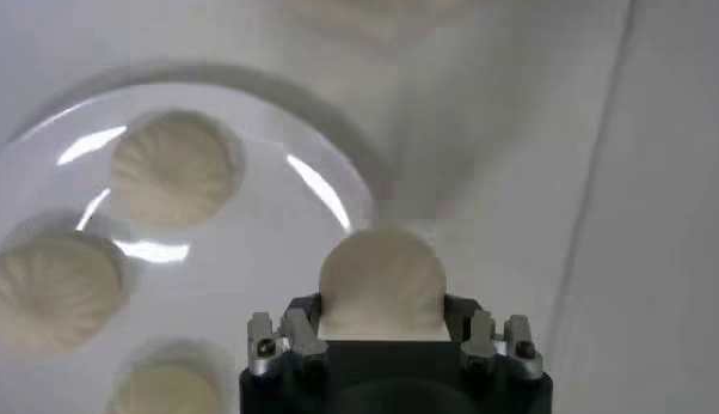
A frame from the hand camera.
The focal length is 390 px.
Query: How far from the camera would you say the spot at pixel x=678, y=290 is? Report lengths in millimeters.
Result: 405mm.
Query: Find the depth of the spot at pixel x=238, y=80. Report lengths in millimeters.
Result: 311mm.
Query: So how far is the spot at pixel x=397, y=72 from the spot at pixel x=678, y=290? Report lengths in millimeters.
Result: 374mm.
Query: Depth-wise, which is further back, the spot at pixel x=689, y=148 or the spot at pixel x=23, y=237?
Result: The spot at pixel x=689, y=148.
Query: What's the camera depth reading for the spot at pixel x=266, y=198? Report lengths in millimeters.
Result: 317mm.
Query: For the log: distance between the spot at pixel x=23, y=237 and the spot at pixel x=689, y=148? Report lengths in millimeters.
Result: 597mm.
